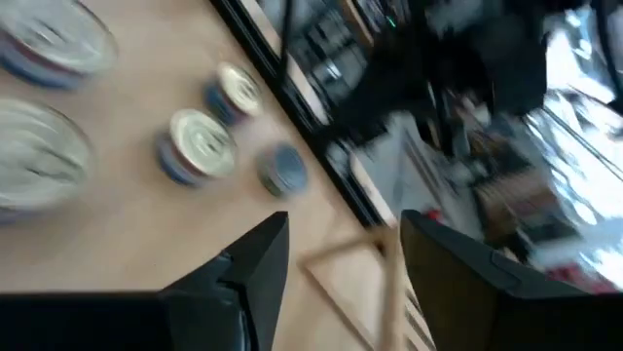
Q: For someone standing across from the camera and looking straight back at it, is the silver-lidded can at (46, 150) to the right or left of the salmon can at (282, 171)?
A: right
Q: Does the silver-lidded can at (46, 150) fall short of being as far from the camera as the salmon can at (282, 171)?
A: yes
Q: To place a caption next to the salmon can at (282, 171) inside the gap between the salmon can at (282, 171) and the gripper, should it sit to the right or left of the salmon can at (282, 171)?
A: right
